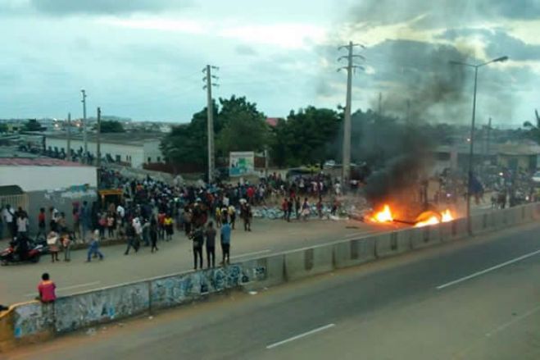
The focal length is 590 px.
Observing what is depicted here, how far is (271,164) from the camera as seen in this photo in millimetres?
66375

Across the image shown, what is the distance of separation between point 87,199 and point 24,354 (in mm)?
15700

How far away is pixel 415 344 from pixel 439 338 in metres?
0.73

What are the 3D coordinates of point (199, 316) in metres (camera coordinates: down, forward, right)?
(3.21, 13.89, -1.65)

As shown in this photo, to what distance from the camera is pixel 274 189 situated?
125 ft

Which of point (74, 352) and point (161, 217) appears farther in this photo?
point (161, 217)

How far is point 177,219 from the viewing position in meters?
26.9

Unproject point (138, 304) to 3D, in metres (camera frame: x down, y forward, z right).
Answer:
(2.88, 13.72, -3.03)

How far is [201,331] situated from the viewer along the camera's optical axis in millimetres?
12664

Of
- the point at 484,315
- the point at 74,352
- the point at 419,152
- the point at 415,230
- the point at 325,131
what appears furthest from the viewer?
the point at 325,131

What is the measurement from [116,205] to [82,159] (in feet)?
114

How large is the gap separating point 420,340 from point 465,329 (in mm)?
1517

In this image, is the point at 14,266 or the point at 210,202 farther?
the point at 210,202

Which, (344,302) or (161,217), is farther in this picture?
(161,217)

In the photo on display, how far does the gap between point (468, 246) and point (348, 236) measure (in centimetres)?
513

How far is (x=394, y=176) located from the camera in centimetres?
3734

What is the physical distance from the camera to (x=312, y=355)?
11141 millimetres

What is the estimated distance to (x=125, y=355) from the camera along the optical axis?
1112cm

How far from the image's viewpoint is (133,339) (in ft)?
39.9

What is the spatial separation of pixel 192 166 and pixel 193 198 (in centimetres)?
2891

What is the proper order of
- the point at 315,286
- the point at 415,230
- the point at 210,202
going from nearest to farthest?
the point at 315,286 < the point at 415,230 < the point at 210,202

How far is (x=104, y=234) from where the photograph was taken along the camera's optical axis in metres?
23.8

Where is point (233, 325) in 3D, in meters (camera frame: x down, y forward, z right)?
(3.21, 13.14, -0.80)
